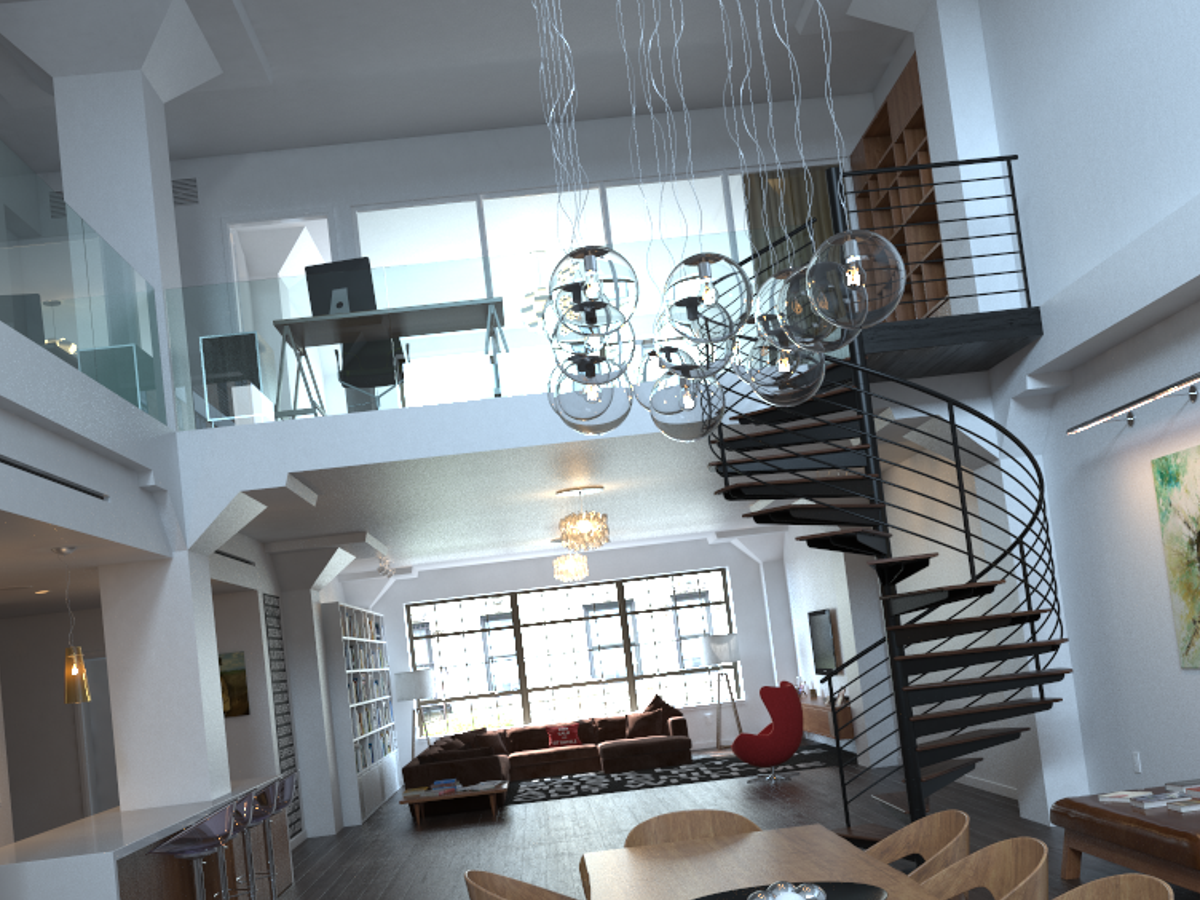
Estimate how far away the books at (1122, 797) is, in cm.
743.3
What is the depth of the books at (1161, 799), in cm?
711.8
